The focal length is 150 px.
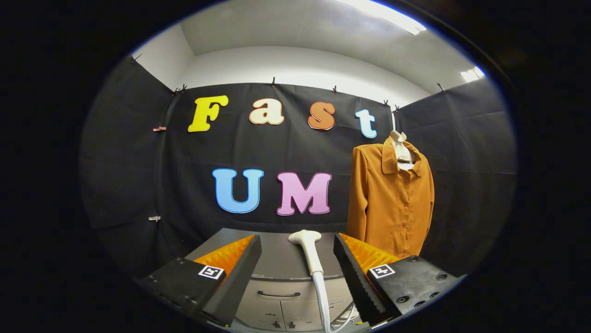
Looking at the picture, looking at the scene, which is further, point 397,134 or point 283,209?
point 283,209

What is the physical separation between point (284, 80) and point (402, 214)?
1.327 metres

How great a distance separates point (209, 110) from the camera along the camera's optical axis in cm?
85.2

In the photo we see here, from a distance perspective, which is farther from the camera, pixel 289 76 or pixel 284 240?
pixel 289 76

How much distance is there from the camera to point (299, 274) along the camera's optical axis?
0.305 m

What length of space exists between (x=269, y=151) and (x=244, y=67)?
0.981 m

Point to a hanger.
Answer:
(402, 147)

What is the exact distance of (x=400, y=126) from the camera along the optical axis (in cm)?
124.8

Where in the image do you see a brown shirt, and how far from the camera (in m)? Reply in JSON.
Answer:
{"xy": [390, 199], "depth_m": 0.463}

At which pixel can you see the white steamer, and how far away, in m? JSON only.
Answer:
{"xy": [311, 259], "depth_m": 0.321}

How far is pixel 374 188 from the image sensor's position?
1.519 feet

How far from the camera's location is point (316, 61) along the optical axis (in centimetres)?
117.3

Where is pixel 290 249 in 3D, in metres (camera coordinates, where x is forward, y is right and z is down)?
(0.437, -0.031, 0.287)

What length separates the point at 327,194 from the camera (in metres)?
0.996

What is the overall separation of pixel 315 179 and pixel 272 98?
737 mm

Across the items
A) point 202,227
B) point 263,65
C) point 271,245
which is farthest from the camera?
point 263,65

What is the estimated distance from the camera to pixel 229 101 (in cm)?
89.2

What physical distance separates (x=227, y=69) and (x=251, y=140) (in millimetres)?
911

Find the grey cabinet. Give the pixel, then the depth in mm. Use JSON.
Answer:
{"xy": [281, 259], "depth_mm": 374}

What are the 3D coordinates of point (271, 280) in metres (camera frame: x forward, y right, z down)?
(0.271, -0.069, 0.303)

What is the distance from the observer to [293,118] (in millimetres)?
1005
